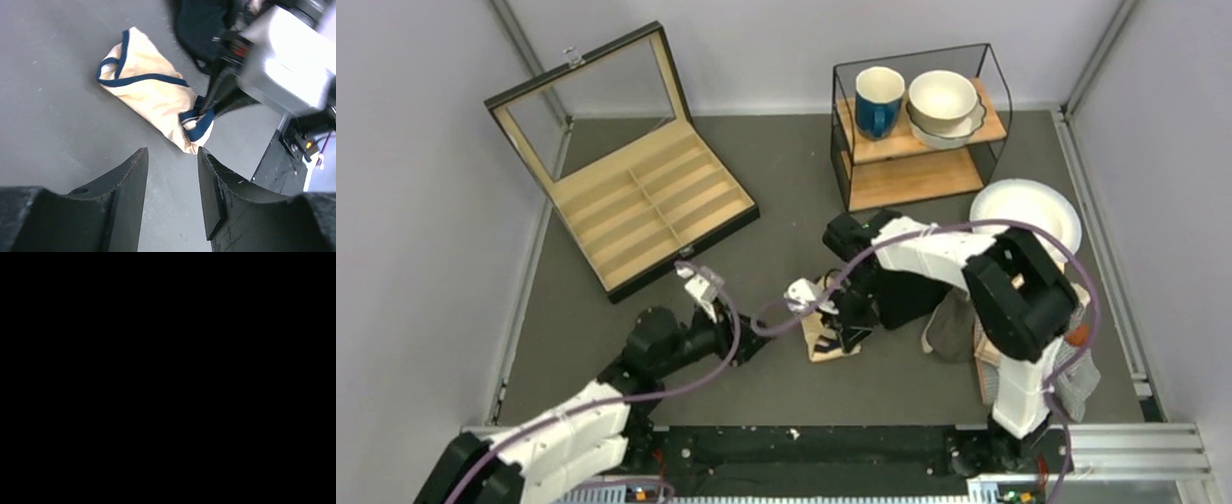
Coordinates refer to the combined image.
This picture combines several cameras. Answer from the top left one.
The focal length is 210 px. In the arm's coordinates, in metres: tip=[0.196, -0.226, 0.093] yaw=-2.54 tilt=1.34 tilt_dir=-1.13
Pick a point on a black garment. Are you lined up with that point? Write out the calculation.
Black garment: pixel (199, 31)
Spot straight below the gripper: (128, 171)
Offset right in the image ≈ 0.093 m
Offset up in the image ≈ 0.237 m
Image right, in the arm's axes = (cos(yaw), sin(yaw)) = (cos(-2.54), sin(-2.54)) = (-0.824, -0.566)
Image up, in the arm's axes = (-sin(yaw), cos(yaw)) = (0.566, -0.824)
Move = offset right × image right + offset up × image up = 0.093 × (-0.824, -0.566) + 0.237 × (0.566, -0.824) = (0.058, -0.248) m
Target = tip + move = (0.196, -0.226) + (0.058, -0.248) = (0.254, -0.474) m
Distance to move = √(0.058² + (-0.248)²) = 0.255 m
Lined up (within 0.02 m)? 0.255 ≥ 0.02, so no
